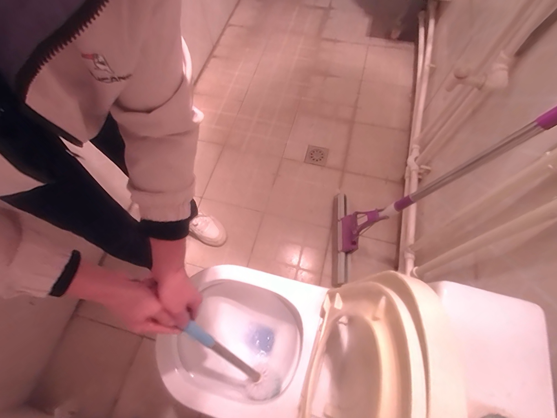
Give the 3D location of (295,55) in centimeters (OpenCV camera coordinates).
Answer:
(10.2, -90.3, 160.6)

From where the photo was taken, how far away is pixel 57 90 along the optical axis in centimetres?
24.1

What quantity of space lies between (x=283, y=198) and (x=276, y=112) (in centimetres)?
49.9

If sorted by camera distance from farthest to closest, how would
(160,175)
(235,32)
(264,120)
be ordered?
(235,32)
(264,120)
(160,175)

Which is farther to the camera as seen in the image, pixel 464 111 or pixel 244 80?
pixel 244 80

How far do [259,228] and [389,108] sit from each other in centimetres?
89.7

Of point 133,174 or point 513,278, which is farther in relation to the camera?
point 513,278

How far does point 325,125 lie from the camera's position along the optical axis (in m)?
1.386

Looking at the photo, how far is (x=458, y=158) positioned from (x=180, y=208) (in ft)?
3.072

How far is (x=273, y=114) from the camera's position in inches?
56.45

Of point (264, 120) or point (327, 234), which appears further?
point (264, 120)

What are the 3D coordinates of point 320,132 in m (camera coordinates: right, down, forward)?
(0.214, -0.384, 1.369)

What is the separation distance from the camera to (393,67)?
1.504 meters

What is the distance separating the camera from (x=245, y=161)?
4.343 feet

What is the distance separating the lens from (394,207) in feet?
2.717

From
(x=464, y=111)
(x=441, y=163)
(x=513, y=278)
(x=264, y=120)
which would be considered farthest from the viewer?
(x=264, y=120)

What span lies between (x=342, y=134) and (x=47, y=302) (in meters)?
1.403

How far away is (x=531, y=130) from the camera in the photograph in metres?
0.498

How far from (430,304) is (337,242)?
0.783 meters

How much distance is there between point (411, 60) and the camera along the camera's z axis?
4.753 feet

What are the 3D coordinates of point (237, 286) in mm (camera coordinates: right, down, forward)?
(-118, 223, 788)

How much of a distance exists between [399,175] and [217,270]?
0.975 m

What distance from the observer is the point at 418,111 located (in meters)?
1.234
